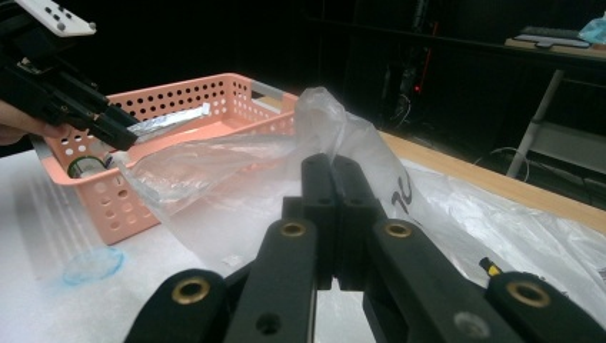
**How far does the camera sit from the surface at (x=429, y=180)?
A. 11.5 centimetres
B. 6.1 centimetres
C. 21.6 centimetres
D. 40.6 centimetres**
D.

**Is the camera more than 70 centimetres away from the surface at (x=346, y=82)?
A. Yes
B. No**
A.

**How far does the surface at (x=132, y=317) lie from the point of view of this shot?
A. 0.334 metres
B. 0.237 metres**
B.

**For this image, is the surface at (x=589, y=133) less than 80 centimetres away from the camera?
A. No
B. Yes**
A.

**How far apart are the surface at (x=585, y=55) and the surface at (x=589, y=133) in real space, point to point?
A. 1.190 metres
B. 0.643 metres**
B.

